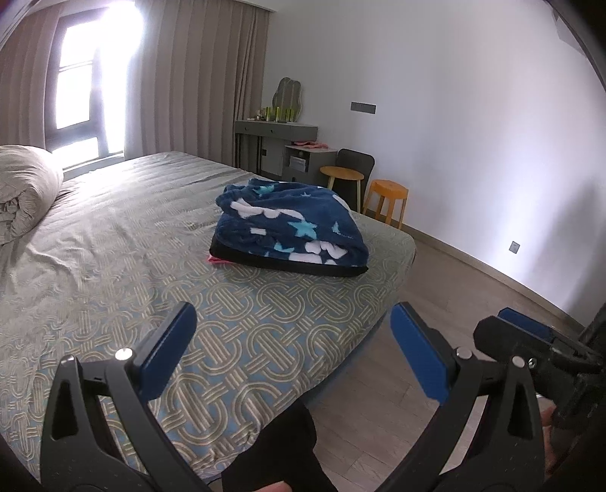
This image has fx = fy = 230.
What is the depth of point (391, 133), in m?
1.750
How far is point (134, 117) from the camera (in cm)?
158.4
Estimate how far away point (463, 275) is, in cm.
140.5
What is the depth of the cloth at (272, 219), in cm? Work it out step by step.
Real size: about 24.1 cm
Edge pixels: (223, 214), (357, 229)
Apparent size = sqrt((357 - 223)^2 + (229 - 214)^2) = 135 px
Depth = focal length * real size / apparent size = 230 * 24.1 / 135 = 41.1 cm
